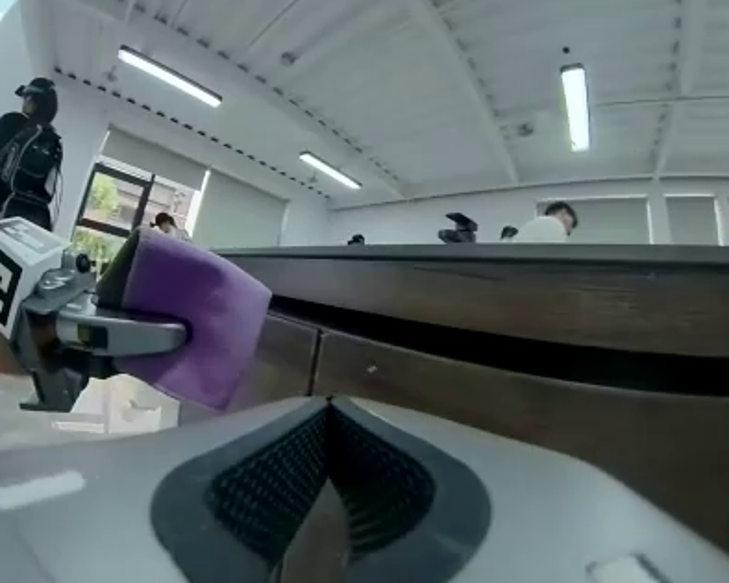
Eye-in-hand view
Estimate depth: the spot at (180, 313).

0.19 m

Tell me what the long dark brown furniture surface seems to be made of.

Wood

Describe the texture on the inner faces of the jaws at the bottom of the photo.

Black, with a grid-like bumpy texture

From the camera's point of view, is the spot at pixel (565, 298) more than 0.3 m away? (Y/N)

N

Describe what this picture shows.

A wrist-level view past a gripper's jaws shows another gripper holding a purple item beside dark brown furniture, with several people in a bright white room behind.

